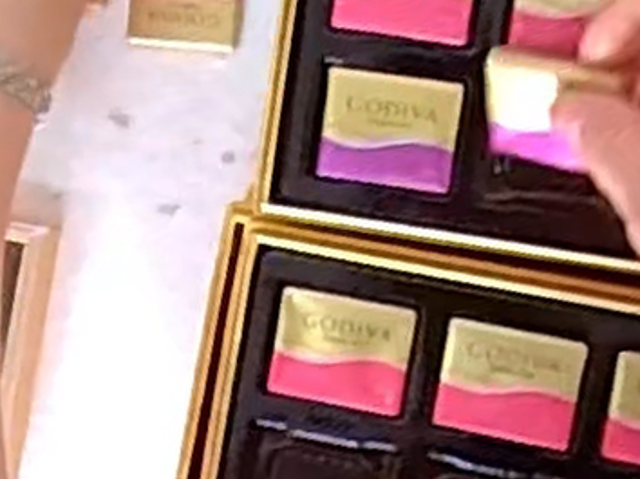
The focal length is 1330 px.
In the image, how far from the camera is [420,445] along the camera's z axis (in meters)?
0.391

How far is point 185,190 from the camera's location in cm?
47.9

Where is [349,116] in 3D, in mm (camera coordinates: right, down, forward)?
(9, -35, 384)

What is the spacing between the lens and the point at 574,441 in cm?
39.0

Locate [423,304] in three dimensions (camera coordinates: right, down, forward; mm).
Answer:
(30, 19, 388)

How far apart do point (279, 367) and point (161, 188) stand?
0.381 ft

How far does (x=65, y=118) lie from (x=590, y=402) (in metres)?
0.217

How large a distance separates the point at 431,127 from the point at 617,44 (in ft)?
0.200

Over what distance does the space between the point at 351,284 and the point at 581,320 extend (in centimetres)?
6.6

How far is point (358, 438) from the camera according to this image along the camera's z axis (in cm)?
39.1

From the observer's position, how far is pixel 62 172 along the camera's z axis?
19.17 inches

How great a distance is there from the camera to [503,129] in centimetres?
37.1

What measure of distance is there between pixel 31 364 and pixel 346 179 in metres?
0.163

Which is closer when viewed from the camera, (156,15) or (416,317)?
(416,317)

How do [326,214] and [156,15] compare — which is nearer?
[326,214]

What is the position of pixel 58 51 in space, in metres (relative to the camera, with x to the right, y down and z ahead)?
(-0.081, -0.058, 0.408)

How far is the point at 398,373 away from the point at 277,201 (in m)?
0.061

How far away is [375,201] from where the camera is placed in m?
0.387

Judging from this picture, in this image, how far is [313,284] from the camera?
0.388 m

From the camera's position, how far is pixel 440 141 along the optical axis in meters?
0.383
